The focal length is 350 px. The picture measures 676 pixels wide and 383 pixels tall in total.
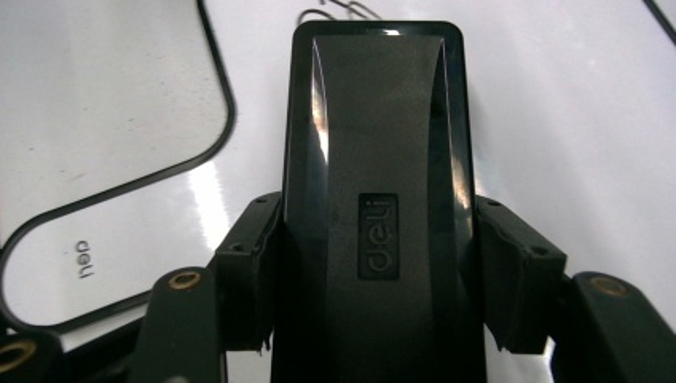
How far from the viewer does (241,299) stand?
0.062 metres

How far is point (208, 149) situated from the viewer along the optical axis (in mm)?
128

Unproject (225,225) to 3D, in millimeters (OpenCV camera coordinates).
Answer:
(-38, 12, 119)

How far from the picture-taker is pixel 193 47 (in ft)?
0.460

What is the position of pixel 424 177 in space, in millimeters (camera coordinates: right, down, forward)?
(20, -3, 78)

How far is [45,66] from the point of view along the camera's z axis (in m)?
0.142

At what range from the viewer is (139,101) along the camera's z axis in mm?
136

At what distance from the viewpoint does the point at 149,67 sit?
13.9 centimetres

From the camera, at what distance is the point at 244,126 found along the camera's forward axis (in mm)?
128

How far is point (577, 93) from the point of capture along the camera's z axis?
125mm

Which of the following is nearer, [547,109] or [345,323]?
[345,323]

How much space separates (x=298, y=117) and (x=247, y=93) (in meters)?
0.057

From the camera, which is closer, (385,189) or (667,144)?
(385,189)

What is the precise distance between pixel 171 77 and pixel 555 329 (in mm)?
147

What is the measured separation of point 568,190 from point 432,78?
7.0 centimetres

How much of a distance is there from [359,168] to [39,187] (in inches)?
5.01

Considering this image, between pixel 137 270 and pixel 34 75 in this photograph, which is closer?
pixel 137 270

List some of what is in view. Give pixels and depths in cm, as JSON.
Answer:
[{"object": "eraser", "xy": [375, 160], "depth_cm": 8.0}]
